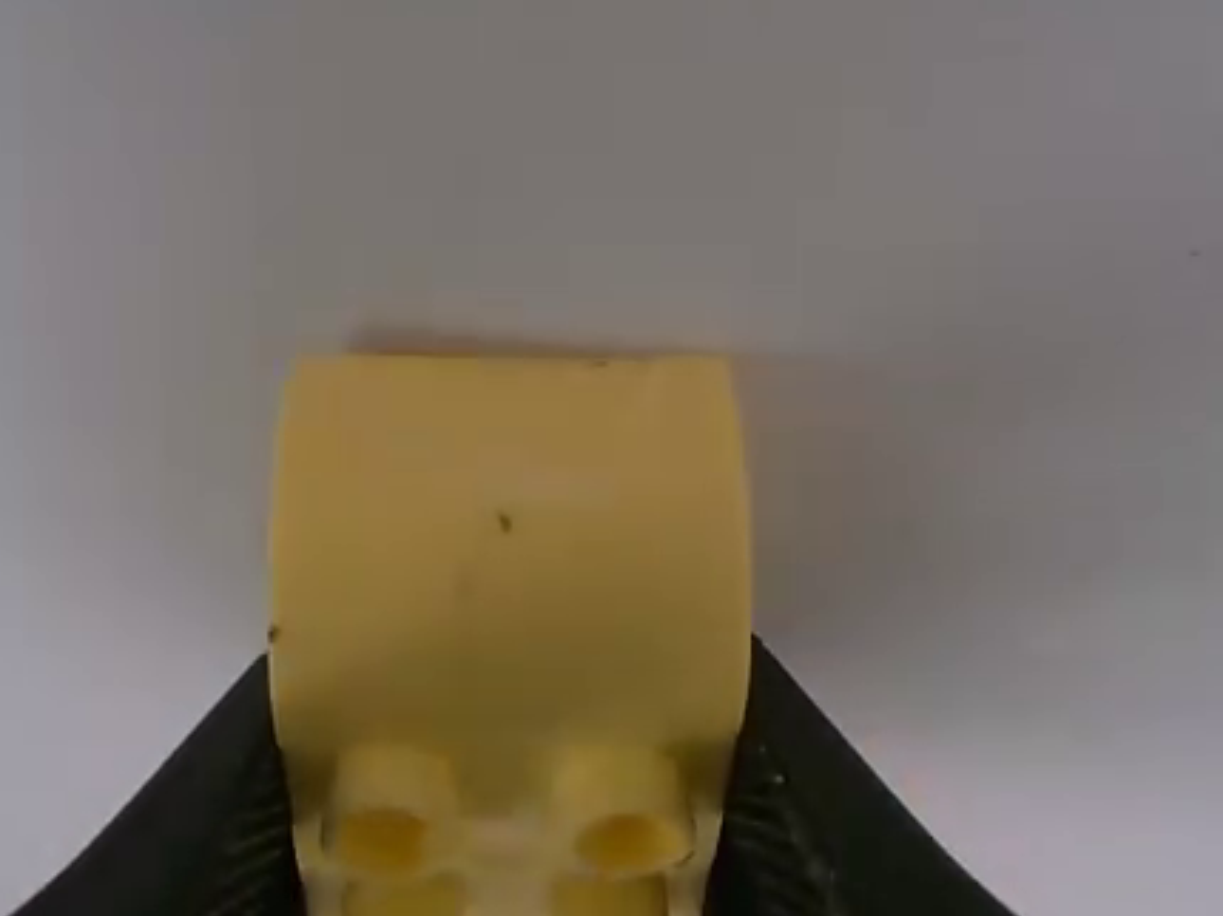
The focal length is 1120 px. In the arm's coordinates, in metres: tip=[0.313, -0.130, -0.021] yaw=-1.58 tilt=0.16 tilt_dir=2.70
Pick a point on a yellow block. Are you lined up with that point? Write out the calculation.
Yellow block: pixel (507, 561)
Spot straight below the gripper: (507, 703)
Gap right in the image ≈ 0.001 m
Gap up in the image ≈ 0.028 m
Image right, in the arm's axes = (cos(yaw), sin(yaw)) = (cos(-1.58), sin(-1.58)) = (-0.009, -1.000)
Image up, in the arm's axes = (-sin(yaw), cos(yaw)) = (1.000, -0.009)
Move = gap right · image right + gap up · image up = 0.001 · (-0.009, -1.000) + 0.028 · (1.000, -0.009) = (0.028, -0.001) m
Goal = tip + move = (0.313, -0.130) + (0.028, -0.001) = (0.341, -0.131) m
Distance to move = √(0.028² + (-0.001)²) = 0.028 m
Lined up (within 0.02 m)? 0.028 ≥ 0.02, so no
